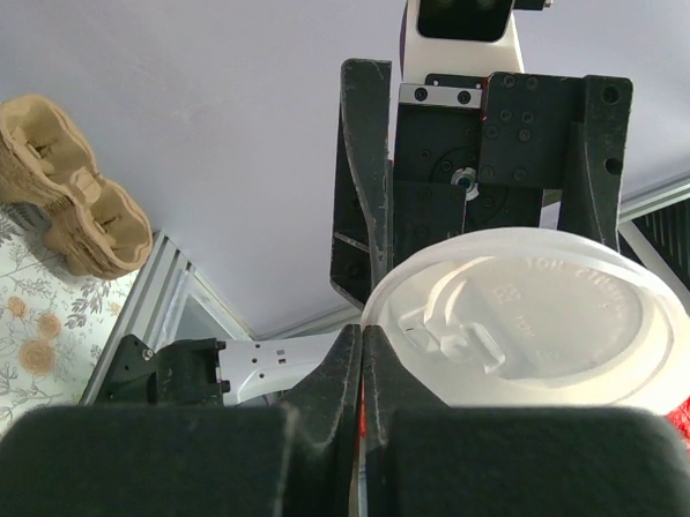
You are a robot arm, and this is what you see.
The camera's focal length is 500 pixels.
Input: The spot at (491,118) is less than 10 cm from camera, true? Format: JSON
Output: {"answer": false}
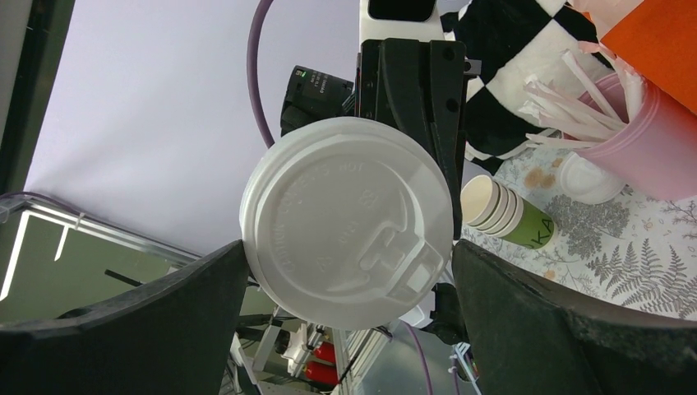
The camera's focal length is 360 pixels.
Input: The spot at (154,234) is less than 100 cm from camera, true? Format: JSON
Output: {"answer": true}
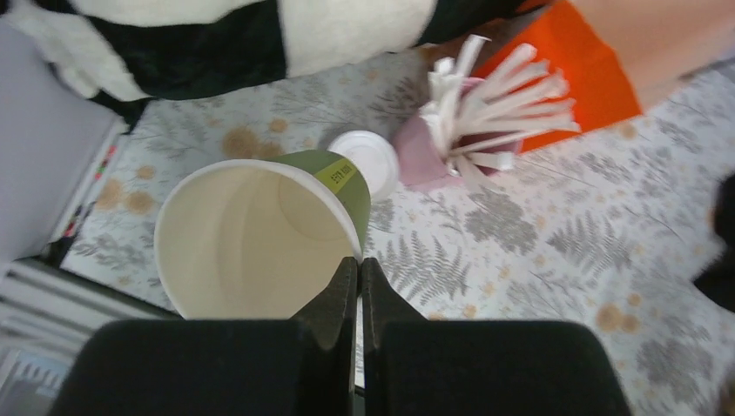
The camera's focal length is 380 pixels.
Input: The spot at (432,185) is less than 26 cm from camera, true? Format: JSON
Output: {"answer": false}
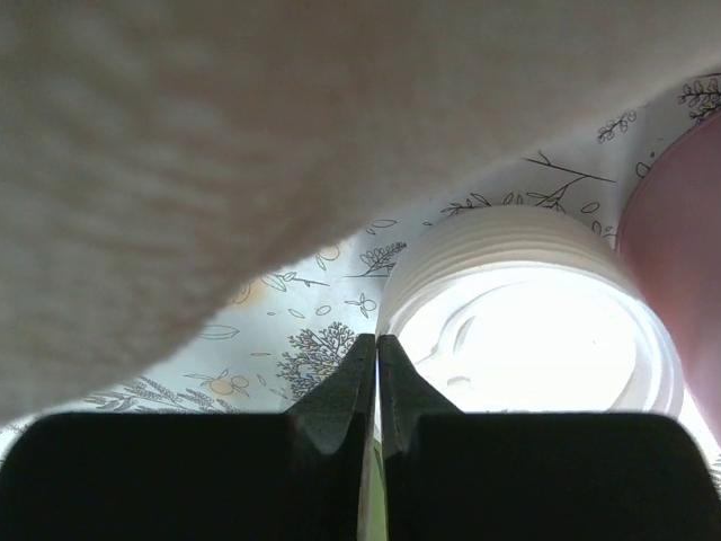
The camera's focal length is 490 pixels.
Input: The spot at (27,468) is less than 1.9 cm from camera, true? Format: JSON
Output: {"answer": false}
